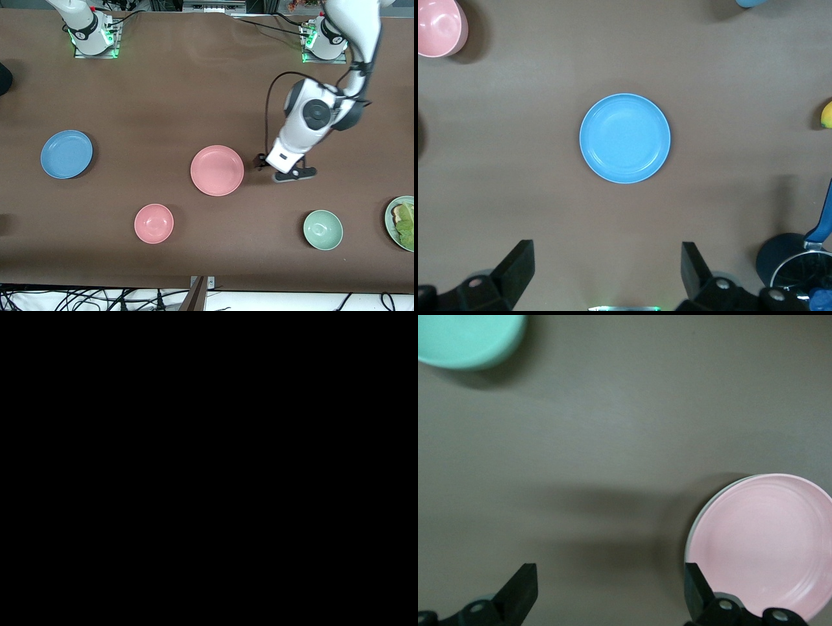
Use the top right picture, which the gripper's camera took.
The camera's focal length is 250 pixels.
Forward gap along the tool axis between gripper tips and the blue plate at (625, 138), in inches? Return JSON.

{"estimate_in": 16.3}

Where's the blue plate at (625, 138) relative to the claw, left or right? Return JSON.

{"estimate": "right"}

